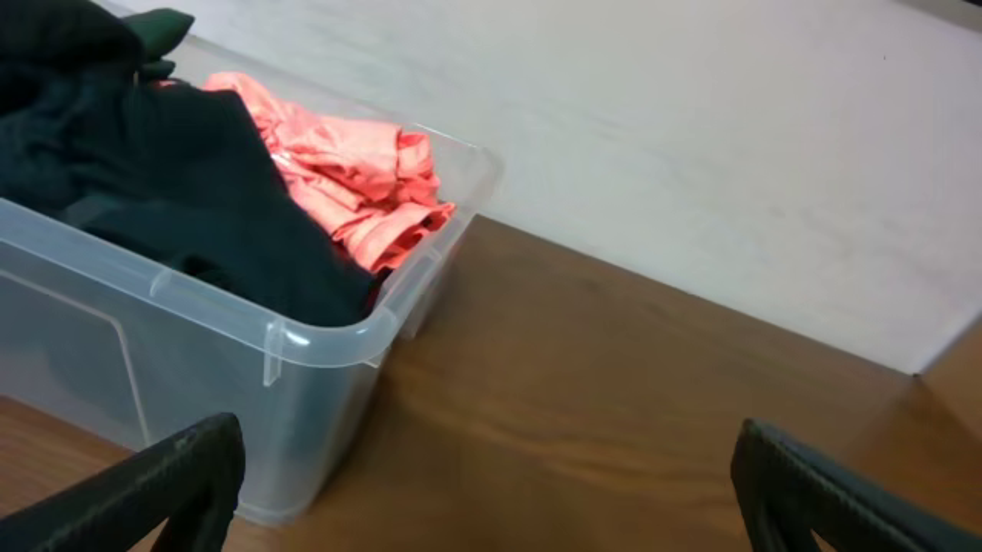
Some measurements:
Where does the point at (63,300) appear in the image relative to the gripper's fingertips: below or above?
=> above
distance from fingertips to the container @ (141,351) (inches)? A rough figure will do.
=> 7
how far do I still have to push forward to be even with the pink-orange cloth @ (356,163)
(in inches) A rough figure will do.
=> 10
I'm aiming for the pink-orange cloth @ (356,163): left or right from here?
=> left
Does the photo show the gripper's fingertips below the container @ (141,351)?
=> yes
